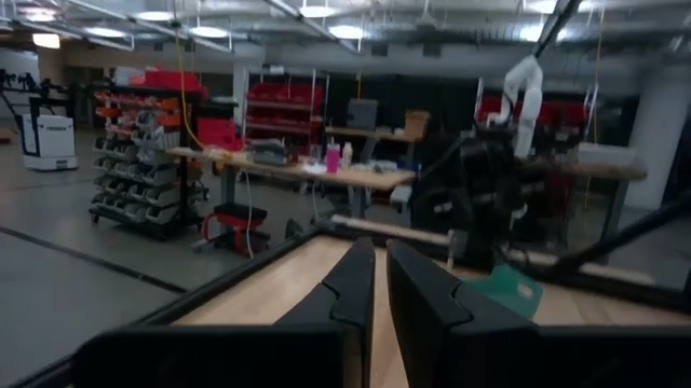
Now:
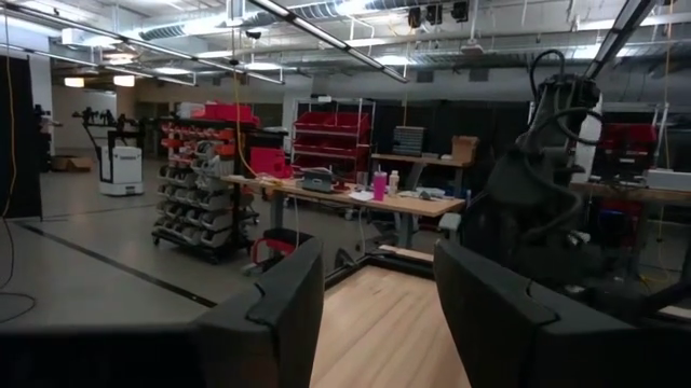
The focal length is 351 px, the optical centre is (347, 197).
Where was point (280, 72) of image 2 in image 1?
[229, 39]
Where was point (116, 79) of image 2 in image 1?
[35, 38]
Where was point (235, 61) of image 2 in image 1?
[178, 24]
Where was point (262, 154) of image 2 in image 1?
[211, 126]
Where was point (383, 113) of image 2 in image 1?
[337, 87]
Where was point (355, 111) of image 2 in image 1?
[309, 84]
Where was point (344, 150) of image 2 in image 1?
[298, 123]
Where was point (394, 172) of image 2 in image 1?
[347, 145]
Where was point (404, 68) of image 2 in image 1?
[358, 41]
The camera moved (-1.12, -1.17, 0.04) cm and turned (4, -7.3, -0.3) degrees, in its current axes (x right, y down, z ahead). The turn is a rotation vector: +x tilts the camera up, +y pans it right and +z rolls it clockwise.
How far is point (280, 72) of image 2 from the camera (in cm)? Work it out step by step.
Same point in image 1: (229, 39)
Lens distortion: small
Without the rotation = (229, 39) rotated by (-4, 7.3, 0.3) degrees = (280, 72)
Disparity in x = 280 − 280 = 0 px, too small to triangulate
Depth by eye ≈ 546.3 cm
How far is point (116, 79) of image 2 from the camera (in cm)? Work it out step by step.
Same point in image 1: (35, 38)
Lens distortion: small
Without the rotation = (35, 38) rotated by (-4, 7.3, 0.3) degrees = (115, 79)
Disparity in x = 115 − 116 = -1 px, too small to triangulate
Depth by eye ≈ 557.7 cm
